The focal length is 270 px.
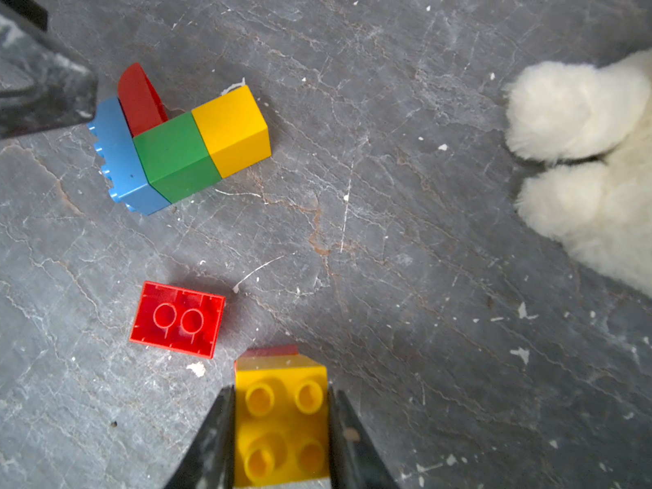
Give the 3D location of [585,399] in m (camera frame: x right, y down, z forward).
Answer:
(0.149, 0.084, 0.184)

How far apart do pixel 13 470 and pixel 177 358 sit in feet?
0.355

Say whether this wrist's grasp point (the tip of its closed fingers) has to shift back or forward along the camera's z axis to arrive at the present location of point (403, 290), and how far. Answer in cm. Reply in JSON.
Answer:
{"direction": "forward", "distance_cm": 8.9}

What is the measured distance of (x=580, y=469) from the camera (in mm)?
176

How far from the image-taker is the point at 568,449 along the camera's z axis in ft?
0.580

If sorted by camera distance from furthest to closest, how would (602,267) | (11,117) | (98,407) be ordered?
(602,267) → (98,407) → (11,117)

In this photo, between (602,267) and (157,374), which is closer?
(157,374)

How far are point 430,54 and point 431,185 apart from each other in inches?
3.94

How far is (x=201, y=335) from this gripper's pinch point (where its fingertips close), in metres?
0.077

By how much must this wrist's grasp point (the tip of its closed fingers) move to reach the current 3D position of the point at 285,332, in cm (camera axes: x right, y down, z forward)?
(-1.3, 0.0, 7.5)

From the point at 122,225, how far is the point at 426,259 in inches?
8.05

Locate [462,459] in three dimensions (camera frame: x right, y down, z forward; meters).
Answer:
(0.076, 0.114, 0.168)

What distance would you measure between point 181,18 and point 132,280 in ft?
0.651

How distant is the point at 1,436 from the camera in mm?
136

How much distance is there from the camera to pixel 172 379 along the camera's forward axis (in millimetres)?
155

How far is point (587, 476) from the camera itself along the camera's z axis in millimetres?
175

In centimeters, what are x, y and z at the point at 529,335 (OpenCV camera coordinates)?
(12.2, 5.2, 18.7)

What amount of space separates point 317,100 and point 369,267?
0.394ft

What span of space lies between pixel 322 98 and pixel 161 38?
0.137m

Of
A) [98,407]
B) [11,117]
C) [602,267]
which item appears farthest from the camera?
[602,267]

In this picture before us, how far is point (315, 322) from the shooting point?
0.565ft

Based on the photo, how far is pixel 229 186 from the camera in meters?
0.183

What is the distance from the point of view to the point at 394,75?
215 millimetres

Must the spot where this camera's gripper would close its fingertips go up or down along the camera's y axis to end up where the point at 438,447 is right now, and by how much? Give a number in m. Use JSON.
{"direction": "down", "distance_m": 0.058}

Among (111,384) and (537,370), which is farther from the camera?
(537,370)

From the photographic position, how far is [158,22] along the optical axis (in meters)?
0.204
